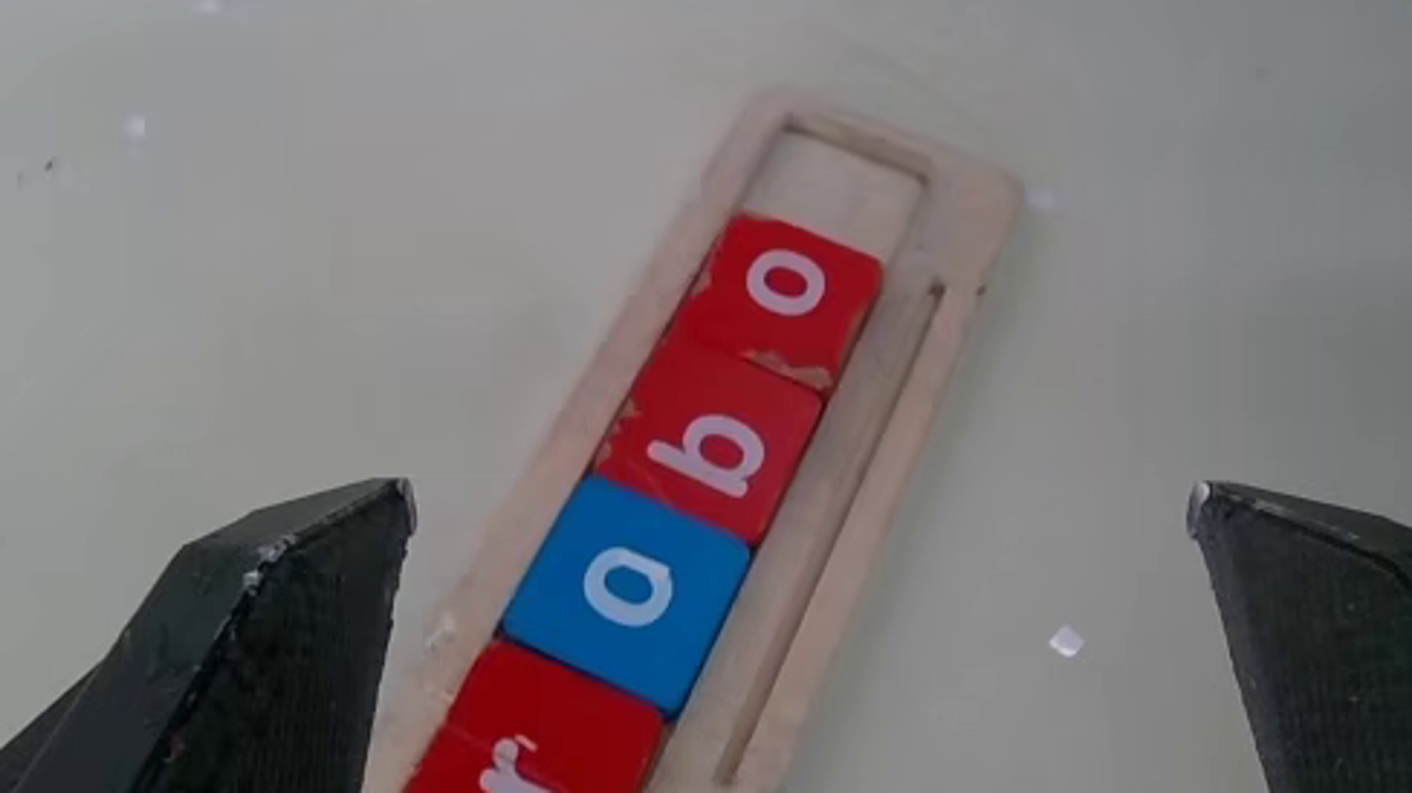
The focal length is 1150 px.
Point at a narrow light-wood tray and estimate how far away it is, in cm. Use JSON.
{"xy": [869, 186], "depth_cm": 22.5}
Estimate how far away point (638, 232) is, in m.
0.217
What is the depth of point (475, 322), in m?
0.204
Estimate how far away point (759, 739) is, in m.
0.174
